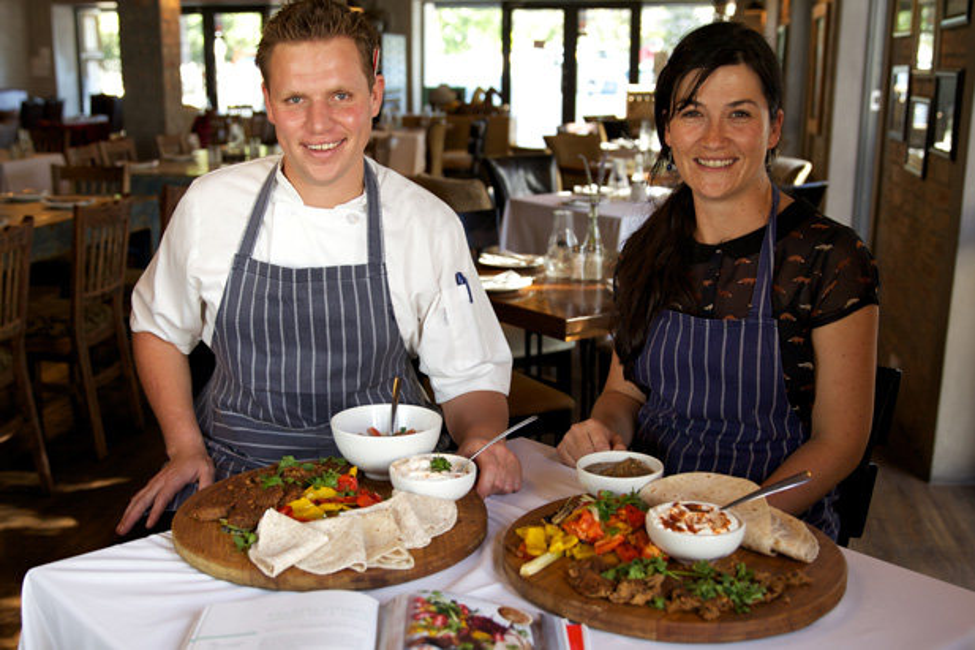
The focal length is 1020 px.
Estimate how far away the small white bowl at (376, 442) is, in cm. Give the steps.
Edge pixels: (330, 428), (442, 428)
Real size parallel to the image plane ≈ 16.7 cm
Size in pixels = 442 - 330 = 112 px
Depth = focal length × real size / size in pixels = 1020 × 16.7 / 112 = 152.1 cm
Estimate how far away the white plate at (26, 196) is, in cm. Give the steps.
Edge pixels: (0, 195), (46, 195)
Real size parallel to the image plane ≈ 23.6 cm
Size in pixels = 46 - 0 = 46 px
Depth = focal length × real size / size in pixels = 1020 × 23.6 / 46 = 523.3 cm
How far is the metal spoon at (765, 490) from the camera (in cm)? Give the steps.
Edge pixels: (720, 507), (811, 477)
Real size parallel to the image plane ≈ 12.5 cm
Size in pixels = √((811 - 720)² + (507 - 477)²) = 96 px
Depth = focal length × real size / size in pixels = 1020 × 12.5 / 96 = 132.8 cm
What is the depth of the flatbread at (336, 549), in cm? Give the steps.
Edge pixels: (295, 565), (366, 565)
Real size parallel to the image plane ≈ 8.7 cm
Size in pixels = 366 - 295 = 71 px
Depth = focal length × real size / size in pixels = 1020 × 8.7 / 71 = 125.0 cm
